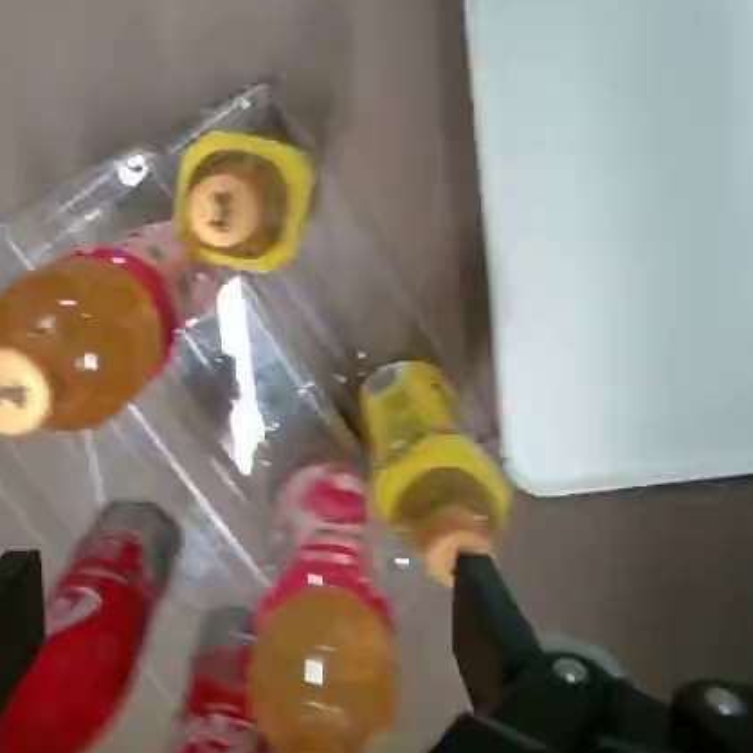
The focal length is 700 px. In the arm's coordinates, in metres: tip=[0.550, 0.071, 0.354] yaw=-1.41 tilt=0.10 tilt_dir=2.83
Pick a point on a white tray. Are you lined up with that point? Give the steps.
White tray: pixel (669, 58)
Going straight down, the gripper lands at: (309, 300)
Offset right in the picture ~ 0.232 m
Offset up in the picture ~ 0.159 m
Picture right, in the arm's axes = (cos(yaw), sin(yaw)) = (cos(-1.41), sin(-1.41)) = (0.160, -0.987)
Picture up, in the arm's axes = (-sin(yaw), cos(yaw)) = (0.987, 0.160)
Move = offset right * picture right + offset up * picture up = 0.232 * (0.160, -0.987) + 0.159 * (0.987, 0.160) = (0.194, -0.204) m
New position = tip + move = (0.550, 0.071) + (0.194, -0.204) = (0.744, -0.133) m
Length of the move = sqrt(0.194**2 + (-0.204)**2) = 0.282 m
Lined up (within 0.02 m)? 0.282 >= 0.02, so no
